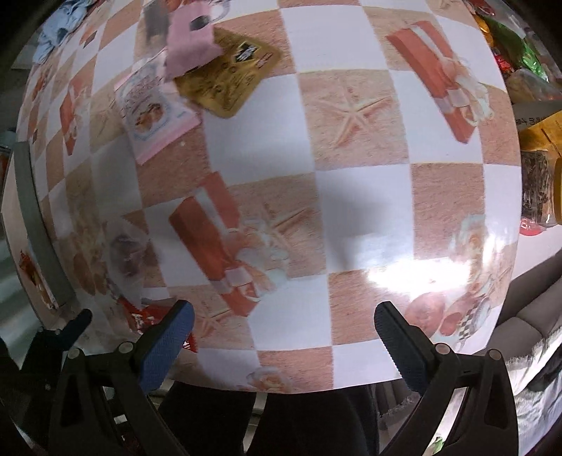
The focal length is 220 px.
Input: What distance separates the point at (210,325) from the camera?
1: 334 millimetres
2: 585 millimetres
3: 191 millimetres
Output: 3
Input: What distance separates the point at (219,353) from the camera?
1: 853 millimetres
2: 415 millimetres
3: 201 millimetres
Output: 3
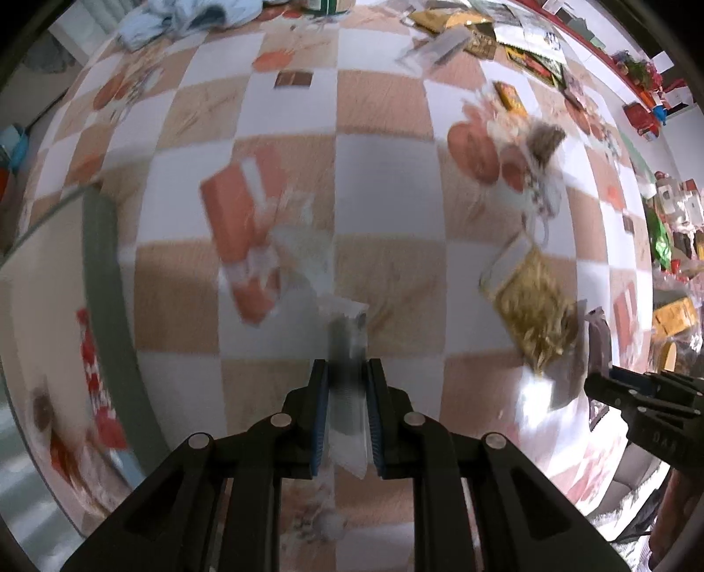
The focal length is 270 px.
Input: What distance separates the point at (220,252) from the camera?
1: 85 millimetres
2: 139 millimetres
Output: 2
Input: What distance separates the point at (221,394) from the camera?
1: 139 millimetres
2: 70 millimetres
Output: 1
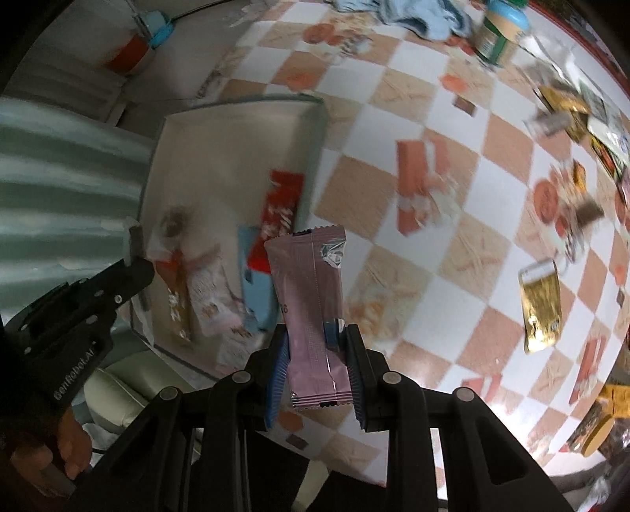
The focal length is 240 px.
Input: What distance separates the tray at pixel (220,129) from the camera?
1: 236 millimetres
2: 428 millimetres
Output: 1
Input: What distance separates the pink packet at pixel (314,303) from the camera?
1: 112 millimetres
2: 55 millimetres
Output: 1
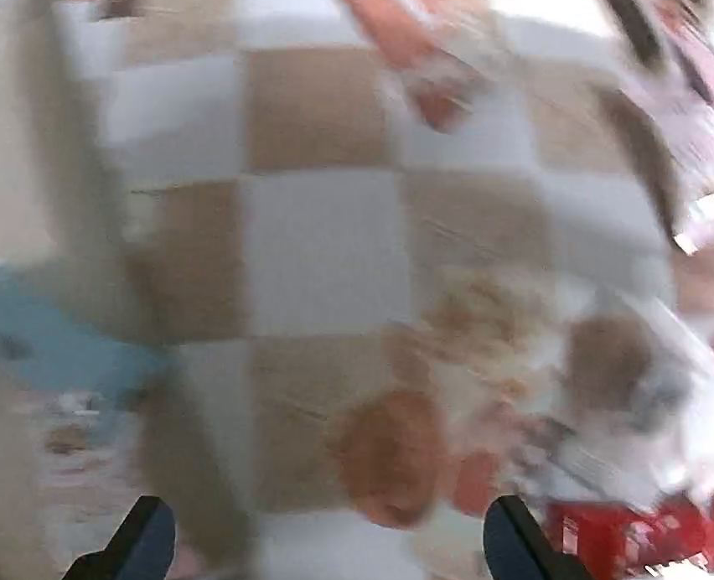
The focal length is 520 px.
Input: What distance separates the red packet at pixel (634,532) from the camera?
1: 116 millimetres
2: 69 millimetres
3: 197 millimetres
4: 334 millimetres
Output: 3
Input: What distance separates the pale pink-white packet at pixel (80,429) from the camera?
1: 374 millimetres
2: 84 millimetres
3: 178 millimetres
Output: 3
